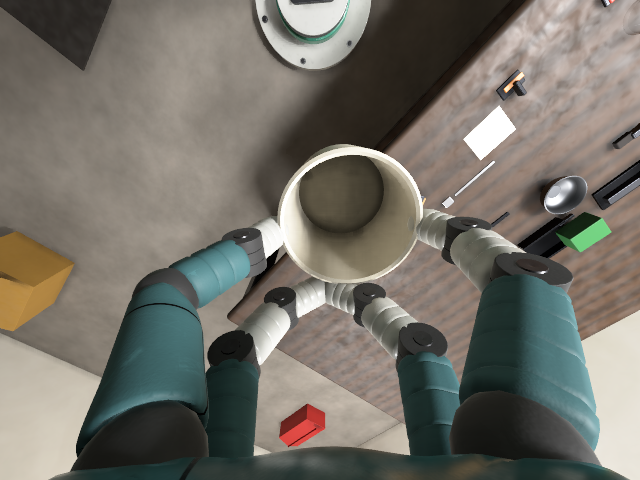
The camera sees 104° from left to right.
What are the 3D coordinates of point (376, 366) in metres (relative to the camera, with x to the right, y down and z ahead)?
(0.203, 0.455, 0.901)

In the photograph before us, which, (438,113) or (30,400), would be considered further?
(30,400)

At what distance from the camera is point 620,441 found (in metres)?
1.401

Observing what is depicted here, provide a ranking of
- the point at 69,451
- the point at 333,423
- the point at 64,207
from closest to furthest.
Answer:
the point at 64,207
the point at 69,451
the point at 333,423

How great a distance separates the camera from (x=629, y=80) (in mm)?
516

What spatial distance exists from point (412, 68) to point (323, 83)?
1.383ft

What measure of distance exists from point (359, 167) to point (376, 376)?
0.957 m

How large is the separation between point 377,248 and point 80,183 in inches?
75.39

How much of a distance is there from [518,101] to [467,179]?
178 mm

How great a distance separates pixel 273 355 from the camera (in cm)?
202.9

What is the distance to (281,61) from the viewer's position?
1166 mm

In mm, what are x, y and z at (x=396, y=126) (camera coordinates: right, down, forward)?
(320, -475, 1049)

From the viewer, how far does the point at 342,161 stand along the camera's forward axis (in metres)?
0.163

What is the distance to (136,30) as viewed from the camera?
1.118m

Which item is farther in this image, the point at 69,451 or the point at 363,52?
the point at 69,451

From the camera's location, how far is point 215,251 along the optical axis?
9.1cm

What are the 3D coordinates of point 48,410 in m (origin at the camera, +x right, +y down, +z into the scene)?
(-1.974, 1.240, 1.822)

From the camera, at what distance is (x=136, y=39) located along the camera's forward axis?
1.132 m

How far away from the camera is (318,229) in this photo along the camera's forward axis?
0.587 ft

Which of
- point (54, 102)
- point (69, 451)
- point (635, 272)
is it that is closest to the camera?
point (635, 272)

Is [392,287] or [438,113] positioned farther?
[392,287]

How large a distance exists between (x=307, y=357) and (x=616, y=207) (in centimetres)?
97.1

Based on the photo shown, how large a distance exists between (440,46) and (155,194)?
164.9 centimetres
